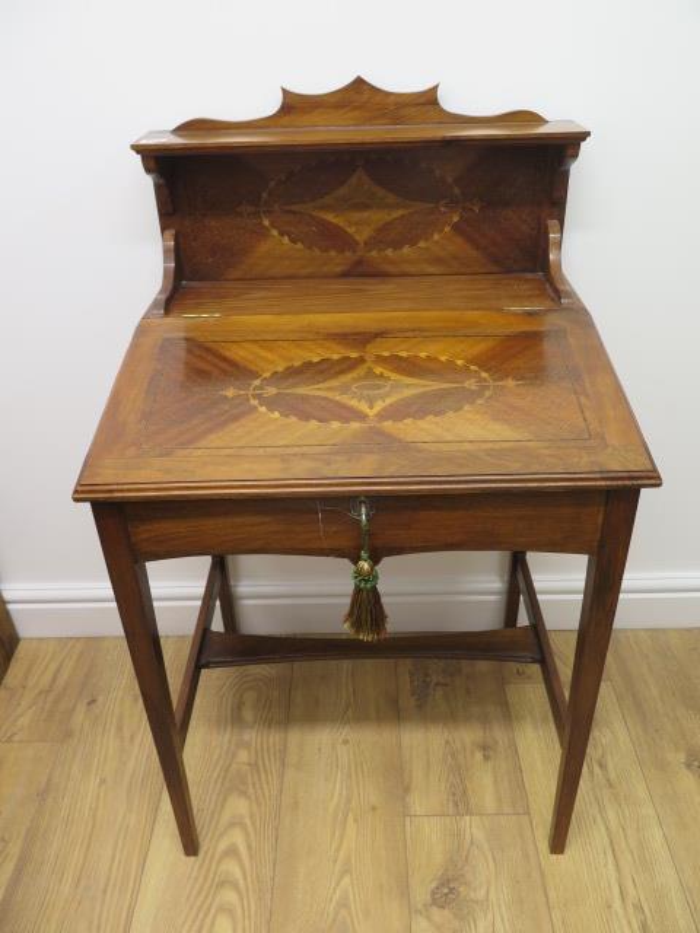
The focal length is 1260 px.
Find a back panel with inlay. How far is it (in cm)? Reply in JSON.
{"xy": [360, 213], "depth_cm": 170.1}
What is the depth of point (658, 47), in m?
1.640
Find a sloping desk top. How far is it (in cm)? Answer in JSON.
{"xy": [365, 395], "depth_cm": 146.6}
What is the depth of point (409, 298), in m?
1.667
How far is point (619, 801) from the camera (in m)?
1.884
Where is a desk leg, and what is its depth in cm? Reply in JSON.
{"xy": [591, 650], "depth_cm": 155.3}
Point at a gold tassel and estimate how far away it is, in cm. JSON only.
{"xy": [365, 591], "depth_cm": 149.2}
